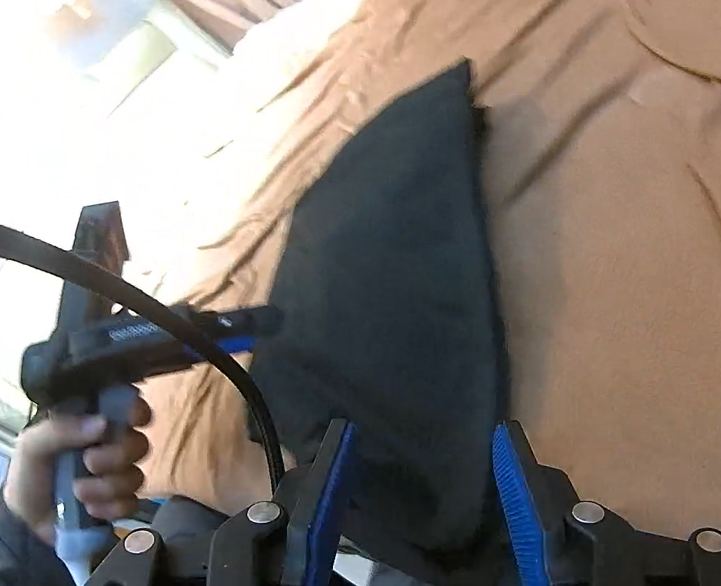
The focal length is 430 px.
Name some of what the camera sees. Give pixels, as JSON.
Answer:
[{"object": "pants", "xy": [400, 284]}]

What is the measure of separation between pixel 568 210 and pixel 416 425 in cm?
12.8

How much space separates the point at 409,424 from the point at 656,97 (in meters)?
0.227

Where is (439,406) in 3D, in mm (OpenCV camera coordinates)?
(34, 49, 183)

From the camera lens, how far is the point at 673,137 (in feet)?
0.561

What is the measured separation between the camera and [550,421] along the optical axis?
0.151 meters

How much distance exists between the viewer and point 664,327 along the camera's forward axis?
0.136 m

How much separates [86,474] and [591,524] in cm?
24.3

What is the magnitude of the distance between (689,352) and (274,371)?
0.229 metres

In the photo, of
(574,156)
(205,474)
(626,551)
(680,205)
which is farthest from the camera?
(205,474)

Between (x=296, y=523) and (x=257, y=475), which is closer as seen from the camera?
(x=296, y=523)

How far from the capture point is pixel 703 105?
0.164 metres

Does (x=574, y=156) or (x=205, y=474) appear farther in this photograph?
(x=205, y=474)

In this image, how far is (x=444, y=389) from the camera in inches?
7.31

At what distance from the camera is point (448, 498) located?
16.1cm

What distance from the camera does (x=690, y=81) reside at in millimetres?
177

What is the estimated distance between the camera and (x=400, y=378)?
7.96 inches

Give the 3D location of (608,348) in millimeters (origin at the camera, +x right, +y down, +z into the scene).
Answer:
(96, 21, 149)
